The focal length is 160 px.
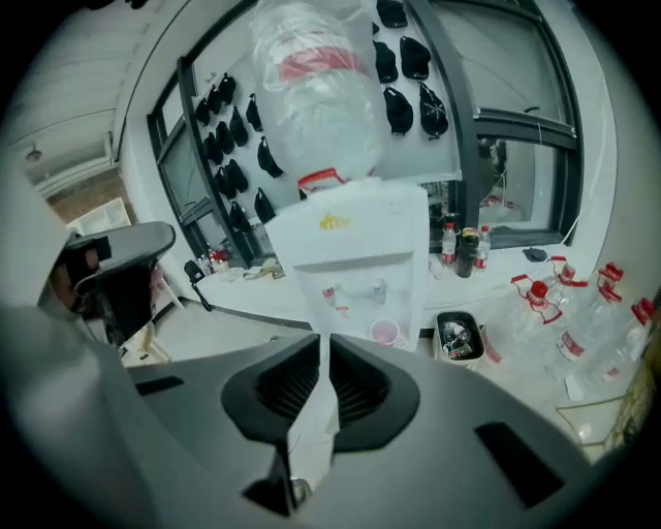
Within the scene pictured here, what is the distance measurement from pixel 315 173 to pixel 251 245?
4.150ft

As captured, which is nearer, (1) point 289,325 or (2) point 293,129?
(2) point 293,129

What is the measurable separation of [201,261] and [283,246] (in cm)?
172.7

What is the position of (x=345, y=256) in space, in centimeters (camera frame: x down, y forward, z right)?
(-0.6, 27.9, 2.8)

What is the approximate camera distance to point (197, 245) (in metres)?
1.600

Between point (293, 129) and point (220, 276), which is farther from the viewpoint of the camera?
point (220, 276)

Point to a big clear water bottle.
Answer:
[316, 84]

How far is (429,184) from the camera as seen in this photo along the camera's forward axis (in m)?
0.732

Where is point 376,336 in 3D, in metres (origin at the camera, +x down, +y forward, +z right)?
(0.223, 0.419, 0.136)

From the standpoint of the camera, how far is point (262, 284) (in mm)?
1061

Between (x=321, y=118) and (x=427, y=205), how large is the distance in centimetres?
21.7

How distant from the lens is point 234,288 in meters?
1.137

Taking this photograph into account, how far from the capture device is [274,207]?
1.034 meters

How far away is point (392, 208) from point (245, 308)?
1.372 metres

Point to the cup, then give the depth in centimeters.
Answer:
(385,332), 40.6 centimeters

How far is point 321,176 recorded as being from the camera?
269mm

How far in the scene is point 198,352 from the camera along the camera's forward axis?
1.124 metres

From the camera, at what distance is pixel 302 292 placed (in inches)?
14.19

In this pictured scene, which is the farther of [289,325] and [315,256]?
[289,325]
